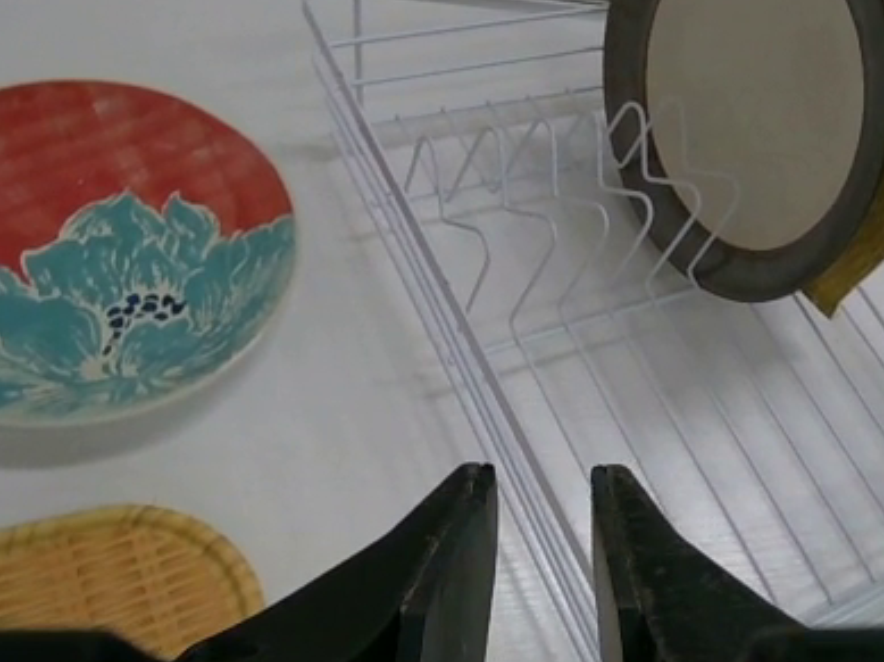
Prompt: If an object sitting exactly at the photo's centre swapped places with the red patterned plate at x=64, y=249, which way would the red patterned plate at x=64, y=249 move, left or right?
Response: Right

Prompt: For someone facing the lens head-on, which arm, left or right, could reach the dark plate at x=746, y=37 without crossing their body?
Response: Left

